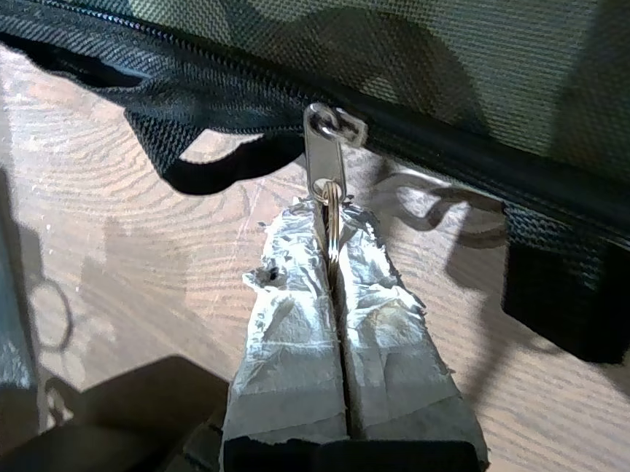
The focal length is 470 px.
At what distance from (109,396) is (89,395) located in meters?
0.037

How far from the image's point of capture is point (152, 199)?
380 mm

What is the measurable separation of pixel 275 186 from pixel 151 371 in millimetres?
234

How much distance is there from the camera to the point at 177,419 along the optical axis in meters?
0.435

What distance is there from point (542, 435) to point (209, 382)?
0.254 meters

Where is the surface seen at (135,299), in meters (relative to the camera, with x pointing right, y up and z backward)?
(-0.163, -0.058, -0.417)

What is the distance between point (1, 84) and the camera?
43.5 cm

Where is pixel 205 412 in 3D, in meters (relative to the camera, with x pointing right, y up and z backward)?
(-0.098, -0.158, -0.412)

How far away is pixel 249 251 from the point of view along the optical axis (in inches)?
13.68

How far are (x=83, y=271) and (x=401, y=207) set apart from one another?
322 millimetres

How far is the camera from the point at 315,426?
0.252ft

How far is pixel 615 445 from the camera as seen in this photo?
0.882 ft

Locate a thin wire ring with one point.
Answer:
(332, 221)

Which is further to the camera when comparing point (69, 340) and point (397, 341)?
point (69, 340)

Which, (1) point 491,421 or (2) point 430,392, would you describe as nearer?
(2) point 430,392

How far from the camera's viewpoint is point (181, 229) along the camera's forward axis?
1.225 feet

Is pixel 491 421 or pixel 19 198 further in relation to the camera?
pixel 19 198

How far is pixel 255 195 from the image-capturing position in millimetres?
334
